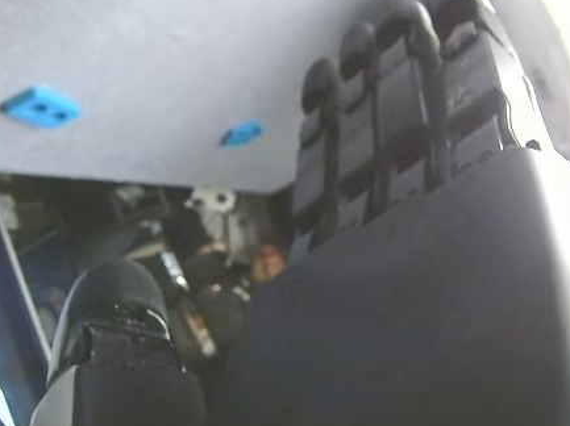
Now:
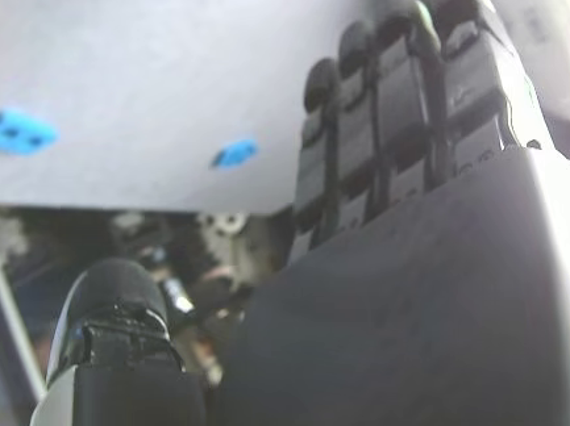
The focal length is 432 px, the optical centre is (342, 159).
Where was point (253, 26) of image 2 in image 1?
[270, 15]
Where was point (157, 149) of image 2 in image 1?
[170, 127]
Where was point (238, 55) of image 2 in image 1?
[254, 42]
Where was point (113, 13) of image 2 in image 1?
[143, 0]
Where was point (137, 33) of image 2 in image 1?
[163, 19]
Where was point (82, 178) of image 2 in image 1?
[98, 152]
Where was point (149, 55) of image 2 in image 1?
[172, 40]
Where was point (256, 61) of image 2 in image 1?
[269, 47]
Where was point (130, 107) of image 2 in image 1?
[150, 87]
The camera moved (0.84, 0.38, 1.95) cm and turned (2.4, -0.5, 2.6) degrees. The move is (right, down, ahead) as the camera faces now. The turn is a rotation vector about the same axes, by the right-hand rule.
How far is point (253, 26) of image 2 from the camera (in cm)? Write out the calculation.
In image 1: (270, 15)
Lens distortion: small
With the camera's turn undone = (270, 15) rotated by (-2.4, 0.5, -2.6) degrees = (269, 38)
Disparity in x = 269 - 253 = 16 px
Pixels from centre = 269 - 342 = -73 px
Depth = (focal length · move right - pixels from centre · move ahead) / disparity = (432 · 0.84 - (-73) · 1.95) / 16 = (362.88 - (-142.35)) / 16 = 505.23 / 16 = 31.6 cm
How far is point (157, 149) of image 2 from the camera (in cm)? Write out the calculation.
In image 1: (170, 127)
Lens distortion: small
With the camera's turn undone = (170, 127) rotated by (-2.4, 0.5, -2.6) degrees = (174, 153)
Disparity in x = 174 - 157 = 17 px
Pixels from centre = 174 - 342 = -168 px
Depth = (focal length · move right - pixels from centre · move ahead) / disparity = (432 · 0.84 - (-168) · 1.95) / 17 = (362.88 - (-327.6)) / 17 = 690.48 / 17 = 40.6 cm
